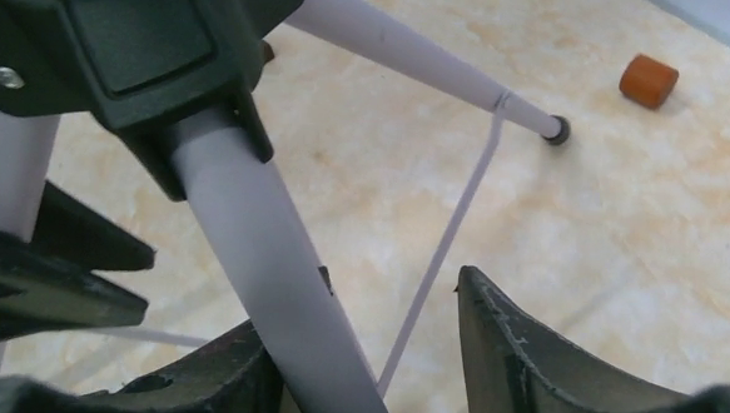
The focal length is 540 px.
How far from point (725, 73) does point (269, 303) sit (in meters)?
0.427

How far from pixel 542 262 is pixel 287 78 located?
0.848 ft

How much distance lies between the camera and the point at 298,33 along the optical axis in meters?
0.490

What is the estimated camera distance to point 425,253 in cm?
33.7

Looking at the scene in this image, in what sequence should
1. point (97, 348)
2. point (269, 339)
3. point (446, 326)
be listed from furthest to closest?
point (97, 348), point (446, 326), point (269, 339)

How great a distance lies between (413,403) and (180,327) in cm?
14.9

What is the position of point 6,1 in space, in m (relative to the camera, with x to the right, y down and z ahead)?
(-0.050, -0.029, 0.080)

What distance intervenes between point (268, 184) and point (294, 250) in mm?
11

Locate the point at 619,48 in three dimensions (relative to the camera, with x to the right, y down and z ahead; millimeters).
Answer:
(202, -126, 413)

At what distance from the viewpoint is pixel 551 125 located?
339 mm

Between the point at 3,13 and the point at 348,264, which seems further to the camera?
the point at 348,264

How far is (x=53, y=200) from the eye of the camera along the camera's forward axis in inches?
6.02

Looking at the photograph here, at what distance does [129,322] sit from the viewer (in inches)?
6.70

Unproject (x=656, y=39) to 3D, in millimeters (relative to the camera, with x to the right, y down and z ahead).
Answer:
(233, -134, 413)

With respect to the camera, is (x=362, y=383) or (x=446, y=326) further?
(x=446, y=326)

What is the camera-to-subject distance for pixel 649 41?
16.25 inches

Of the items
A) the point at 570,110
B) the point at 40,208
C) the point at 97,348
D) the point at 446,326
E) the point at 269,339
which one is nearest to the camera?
the point at 269,339

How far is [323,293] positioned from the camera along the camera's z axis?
3.48 inches

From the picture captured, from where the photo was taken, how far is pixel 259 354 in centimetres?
8.8

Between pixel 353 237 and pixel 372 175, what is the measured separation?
0.165 ft

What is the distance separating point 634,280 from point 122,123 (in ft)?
0.984

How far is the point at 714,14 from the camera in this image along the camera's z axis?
430mm

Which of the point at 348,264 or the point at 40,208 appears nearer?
the point at 40,208
